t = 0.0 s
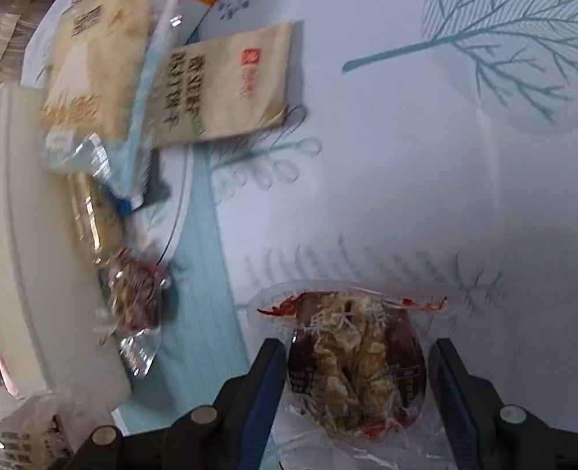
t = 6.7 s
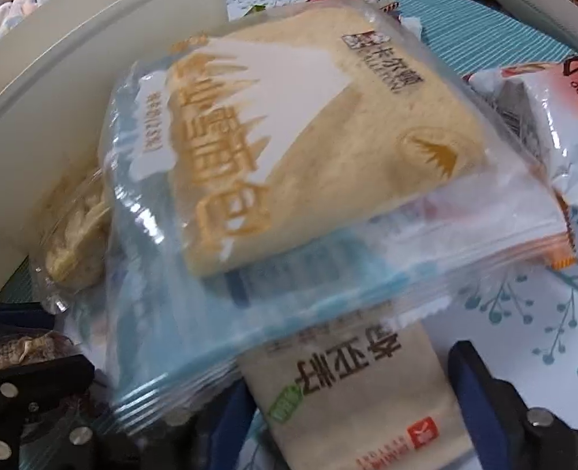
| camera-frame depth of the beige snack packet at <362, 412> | 9 centimetres. |
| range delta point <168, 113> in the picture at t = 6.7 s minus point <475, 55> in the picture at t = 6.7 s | -9 centimetres. |
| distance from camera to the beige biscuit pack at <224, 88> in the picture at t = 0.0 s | 17 centimetres. |
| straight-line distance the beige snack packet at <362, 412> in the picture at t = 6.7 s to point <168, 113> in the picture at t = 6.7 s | 11 centimetres. |
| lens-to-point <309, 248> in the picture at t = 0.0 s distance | 18 centimetres. |
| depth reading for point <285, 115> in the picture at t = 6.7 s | 10 centimetres. |
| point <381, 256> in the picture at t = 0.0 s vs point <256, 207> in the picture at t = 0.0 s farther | Point <256, 207> in the picture at t = 0.0 s. |
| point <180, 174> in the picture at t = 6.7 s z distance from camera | 9 centimetres. |
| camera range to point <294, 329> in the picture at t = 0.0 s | 11 centimetres. |
